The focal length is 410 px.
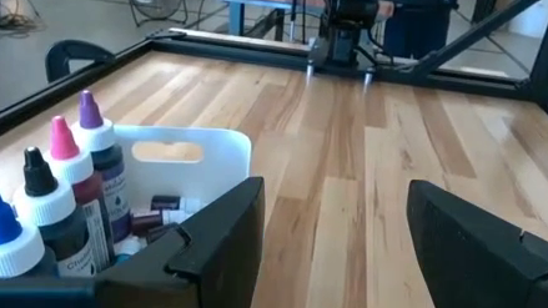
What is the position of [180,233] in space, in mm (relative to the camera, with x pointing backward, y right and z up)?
(-74, -16, -14)

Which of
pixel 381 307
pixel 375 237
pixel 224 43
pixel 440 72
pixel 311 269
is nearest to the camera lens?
pixel 381 307

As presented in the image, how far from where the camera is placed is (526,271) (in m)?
0.060

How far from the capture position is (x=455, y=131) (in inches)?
22.47

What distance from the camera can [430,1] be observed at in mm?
1586

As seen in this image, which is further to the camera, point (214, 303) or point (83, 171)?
point (83, 171)

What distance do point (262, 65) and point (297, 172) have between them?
1.256ft

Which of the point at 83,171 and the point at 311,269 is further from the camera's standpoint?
the point at 311,269

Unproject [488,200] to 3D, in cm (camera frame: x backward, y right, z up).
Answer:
(-42.4, 23.4, -5.1)

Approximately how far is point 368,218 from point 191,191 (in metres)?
0.167

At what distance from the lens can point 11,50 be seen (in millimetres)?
3199

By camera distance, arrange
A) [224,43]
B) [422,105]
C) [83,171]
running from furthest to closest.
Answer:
[224,43] → [422,105] → [83,171]

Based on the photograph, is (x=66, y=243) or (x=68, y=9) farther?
(x=68, y=9)

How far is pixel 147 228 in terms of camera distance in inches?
13.12

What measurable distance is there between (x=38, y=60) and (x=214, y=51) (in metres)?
2.808

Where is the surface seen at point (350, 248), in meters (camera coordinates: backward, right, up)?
(-0.350, 0.066, -0.082)

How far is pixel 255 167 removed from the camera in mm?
455

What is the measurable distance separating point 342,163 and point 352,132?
0.286 ft

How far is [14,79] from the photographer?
106.72 inches

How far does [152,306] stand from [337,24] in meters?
0.713

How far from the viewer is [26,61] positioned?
300.3 cm

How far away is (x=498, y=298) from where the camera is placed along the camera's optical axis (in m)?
0.066

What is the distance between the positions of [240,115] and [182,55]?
11.71 inches
